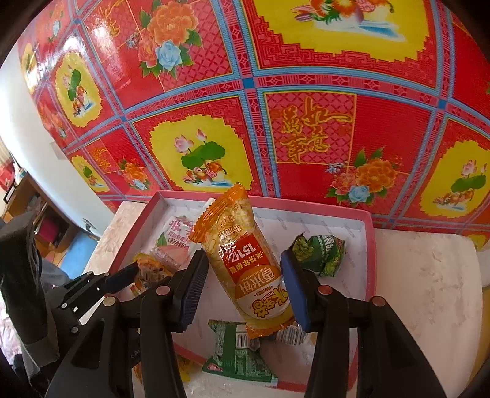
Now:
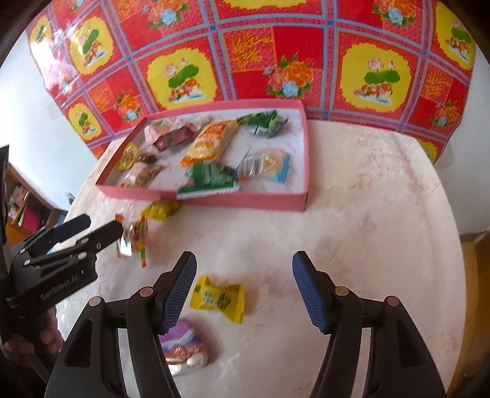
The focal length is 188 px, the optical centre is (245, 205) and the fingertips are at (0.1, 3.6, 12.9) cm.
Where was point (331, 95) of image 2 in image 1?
[407, 203]
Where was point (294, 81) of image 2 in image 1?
[368, 185]
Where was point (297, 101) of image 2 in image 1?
[365, 212]
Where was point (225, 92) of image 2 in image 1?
[266, 186]
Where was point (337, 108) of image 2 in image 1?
[408, 216]
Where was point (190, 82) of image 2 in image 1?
[212, 166]
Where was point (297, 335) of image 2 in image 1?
out of view
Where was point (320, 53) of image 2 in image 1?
[416, 150]
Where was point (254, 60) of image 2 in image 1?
[316, 150]
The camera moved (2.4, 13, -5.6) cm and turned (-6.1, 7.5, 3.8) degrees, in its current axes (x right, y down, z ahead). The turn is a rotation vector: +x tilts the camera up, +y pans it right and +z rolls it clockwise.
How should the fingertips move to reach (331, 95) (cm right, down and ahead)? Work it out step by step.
Match in image 1: (407, 203)
Lens distortion: too large to triangulate
Depth ≈ 21.7 cm
Right of the camera ≈ 12.3 cm
Down from the camera ≈ -15.8 cm
From the fingertips = (right, down, depth) − fingertips = (12.3, -15.8, 21.7) − (0.1, 3.6, 12.9) = (12.2, -19.4, 8.8) cm
Would the fingertips close on that exact spot? no
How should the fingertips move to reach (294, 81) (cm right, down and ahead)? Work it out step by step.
Match in image 1: (368, 185)
Lens distortion: too large to triangulate
Depth ≈ 21.3 cm
Right of the camera ≈ 6.8 cm
Down from the camera ≈ -17.2 cm
From the fingertips = (right, down, depth) − fingertips = (6.8, -17.2, 21.3) − (0.1, 3.6, 12.9) = (6.7, -20.8, 8.4) cm
Would the fingertips close on that exact spot? no
